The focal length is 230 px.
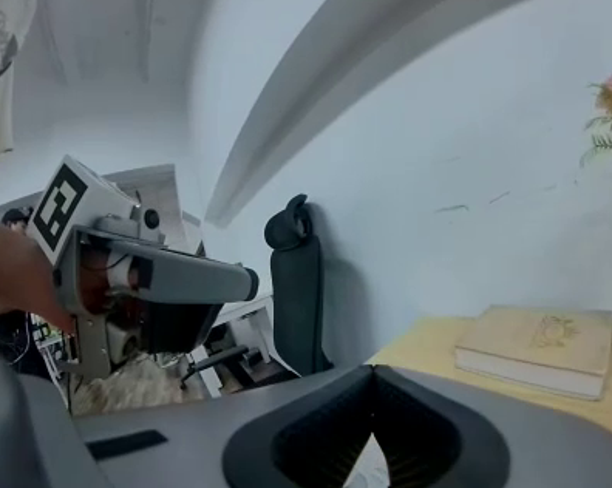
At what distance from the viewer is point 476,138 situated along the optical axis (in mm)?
335

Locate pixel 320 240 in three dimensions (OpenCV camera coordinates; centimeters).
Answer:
(5.3, -1.5, 88.0)

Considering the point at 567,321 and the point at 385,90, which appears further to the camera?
the point at 385,90

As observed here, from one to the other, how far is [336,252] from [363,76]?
550 mm

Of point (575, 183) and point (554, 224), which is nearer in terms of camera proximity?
point (575, 183)

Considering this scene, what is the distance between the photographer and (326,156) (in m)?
0.736

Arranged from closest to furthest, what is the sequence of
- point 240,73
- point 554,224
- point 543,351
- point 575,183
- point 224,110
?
1. point 543,351
2. point 575,183
3. point 554,224
4. point 240,73
5. point 224,110

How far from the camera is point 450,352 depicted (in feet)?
1.114

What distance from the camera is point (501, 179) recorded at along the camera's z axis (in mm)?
311

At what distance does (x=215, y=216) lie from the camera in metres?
2.338

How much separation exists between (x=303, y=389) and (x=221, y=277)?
10.1 cm

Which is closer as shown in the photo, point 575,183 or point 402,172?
point 575,183

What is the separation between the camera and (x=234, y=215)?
75.50 inches

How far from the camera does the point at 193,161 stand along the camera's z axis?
255.4 centimetres

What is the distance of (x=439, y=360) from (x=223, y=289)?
14.86 inches

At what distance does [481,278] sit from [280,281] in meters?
0.774

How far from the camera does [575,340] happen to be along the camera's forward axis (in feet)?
0.498

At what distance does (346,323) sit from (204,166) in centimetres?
158.1

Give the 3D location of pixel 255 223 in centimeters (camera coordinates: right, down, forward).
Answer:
(-31.0, -12.8, 148.6)

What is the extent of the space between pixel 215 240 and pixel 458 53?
2.544m

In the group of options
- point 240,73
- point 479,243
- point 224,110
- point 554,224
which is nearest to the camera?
point 554,224

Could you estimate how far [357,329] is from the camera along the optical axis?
0.817 metres

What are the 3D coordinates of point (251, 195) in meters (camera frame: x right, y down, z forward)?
(-0.335, -0.290, 1.447)
